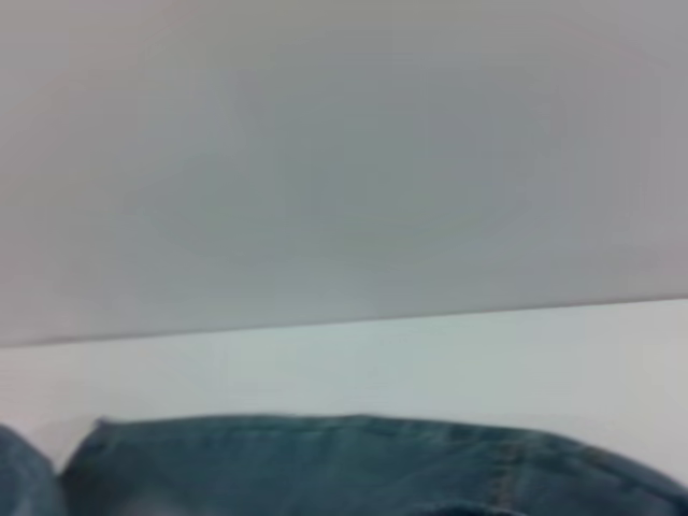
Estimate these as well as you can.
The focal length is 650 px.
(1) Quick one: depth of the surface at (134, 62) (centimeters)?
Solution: 40.0 cm
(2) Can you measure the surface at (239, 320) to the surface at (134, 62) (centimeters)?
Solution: 25.3 cm
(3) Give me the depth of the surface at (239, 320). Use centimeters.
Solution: 58.0 cm
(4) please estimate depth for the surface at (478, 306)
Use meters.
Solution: 0.431 m
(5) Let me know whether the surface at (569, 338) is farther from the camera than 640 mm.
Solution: no
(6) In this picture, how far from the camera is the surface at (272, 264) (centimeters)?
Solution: 49.8 cm
